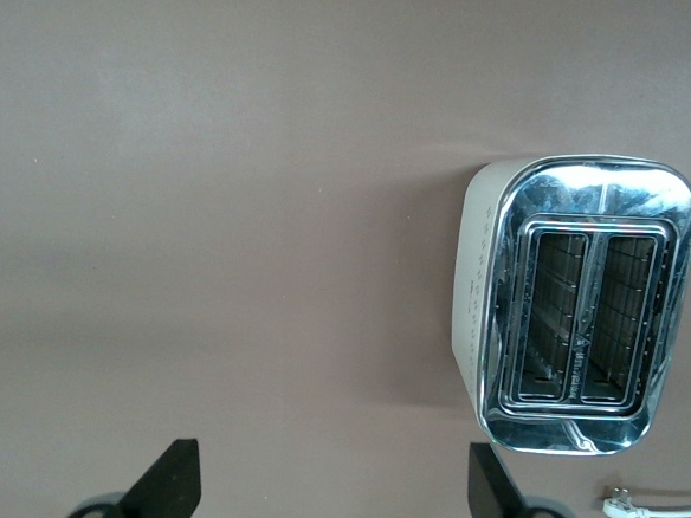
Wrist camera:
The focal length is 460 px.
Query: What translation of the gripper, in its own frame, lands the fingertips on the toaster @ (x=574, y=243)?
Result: right by 17.5 cm / up by 7.0 cm / forward by 20.4 cm
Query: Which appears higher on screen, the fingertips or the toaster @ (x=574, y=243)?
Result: the toaster @ (x=574, y=243)
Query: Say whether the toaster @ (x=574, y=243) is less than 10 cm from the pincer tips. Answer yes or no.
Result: no
